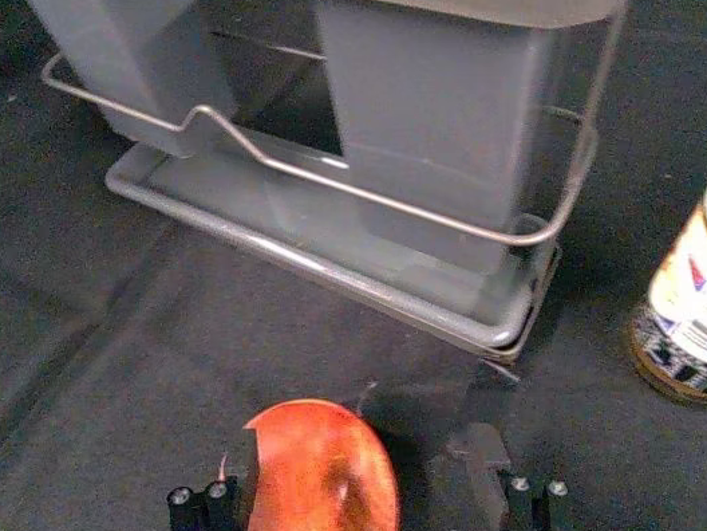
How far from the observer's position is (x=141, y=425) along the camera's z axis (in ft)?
0.747

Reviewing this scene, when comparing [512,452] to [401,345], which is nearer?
[512,452]

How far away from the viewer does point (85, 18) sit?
0.197m

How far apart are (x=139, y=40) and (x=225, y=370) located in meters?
0.143

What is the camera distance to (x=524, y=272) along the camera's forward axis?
0.731 ft

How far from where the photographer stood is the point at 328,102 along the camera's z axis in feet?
1.089

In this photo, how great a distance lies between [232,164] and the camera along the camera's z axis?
0.291 metres

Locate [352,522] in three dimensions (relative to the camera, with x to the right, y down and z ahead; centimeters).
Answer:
(0.0, 8.8, 18.2)

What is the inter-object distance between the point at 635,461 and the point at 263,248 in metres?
0.174

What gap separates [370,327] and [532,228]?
82 mm

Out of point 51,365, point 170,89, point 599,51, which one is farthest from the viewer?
point 599,51

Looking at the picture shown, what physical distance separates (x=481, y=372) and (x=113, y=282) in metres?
0.189

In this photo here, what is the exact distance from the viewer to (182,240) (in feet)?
0.913

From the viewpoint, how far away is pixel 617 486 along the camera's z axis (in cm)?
19.4

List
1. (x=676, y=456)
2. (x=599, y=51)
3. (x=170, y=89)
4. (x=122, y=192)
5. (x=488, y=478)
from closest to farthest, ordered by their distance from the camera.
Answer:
(x=488, y=478)
(x=676, y=456)
(x=170, y=89)
(x=122, y=192)
(x=599, y=51)

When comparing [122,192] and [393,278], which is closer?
[393,278]

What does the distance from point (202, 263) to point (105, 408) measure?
0.082 meters

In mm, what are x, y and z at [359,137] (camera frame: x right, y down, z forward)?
(2, -41, 170)

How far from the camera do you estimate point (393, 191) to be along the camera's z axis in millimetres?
184

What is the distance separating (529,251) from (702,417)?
8.6 centimetres

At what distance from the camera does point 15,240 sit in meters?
0.296

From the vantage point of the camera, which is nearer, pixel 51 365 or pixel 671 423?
pixel 671 423

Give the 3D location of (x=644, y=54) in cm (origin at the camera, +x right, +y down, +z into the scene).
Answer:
(17.1, -12.4, 31.3)
